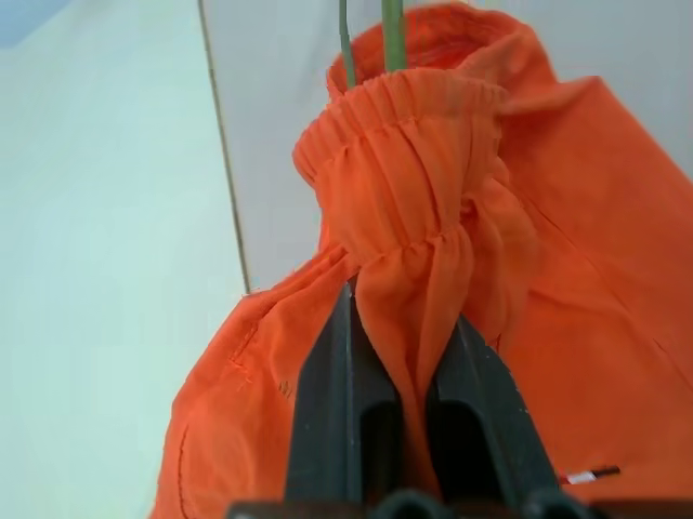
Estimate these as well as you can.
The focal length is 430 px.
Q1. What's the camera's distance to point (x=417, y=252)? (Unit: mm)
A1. It's roughly 72 millimeters from the lens.

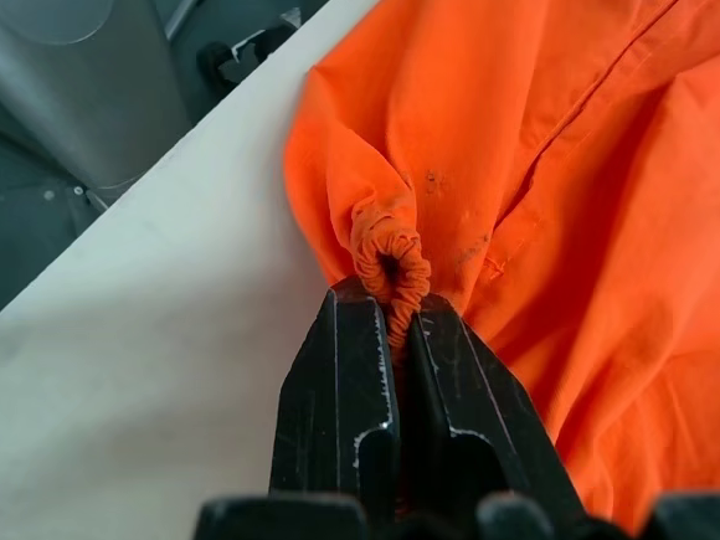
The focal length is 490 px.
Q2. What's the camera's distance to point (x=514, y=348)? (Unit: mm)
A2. It's roughly 105 millimeters from the lens.

